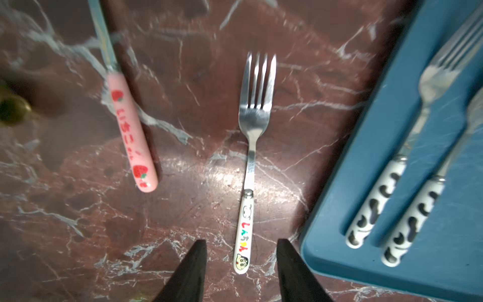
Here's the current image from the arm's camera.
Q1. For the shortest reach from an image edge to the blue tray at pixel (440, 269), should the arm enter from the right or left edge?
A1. right

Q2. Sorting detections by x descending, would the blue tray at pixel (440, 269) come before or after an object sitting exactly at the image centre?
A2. before

